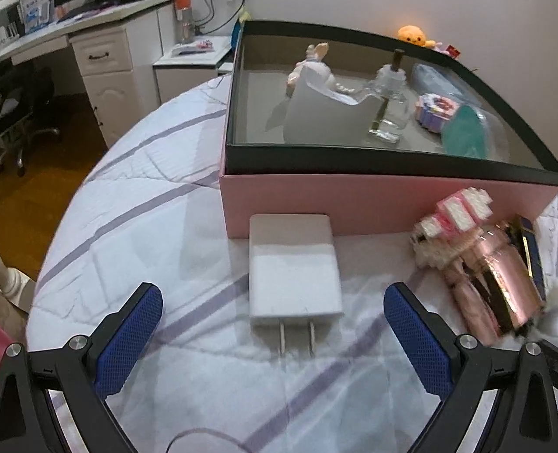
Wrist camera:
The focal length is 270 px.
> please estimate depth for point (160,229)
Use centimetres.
~13.6 cm
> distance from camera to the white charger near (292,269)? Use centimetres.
~11.2 cm
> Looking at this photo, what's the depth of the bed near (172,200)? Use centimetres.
~14.8 cm
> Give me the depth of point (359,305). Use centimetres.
~12.3 cm
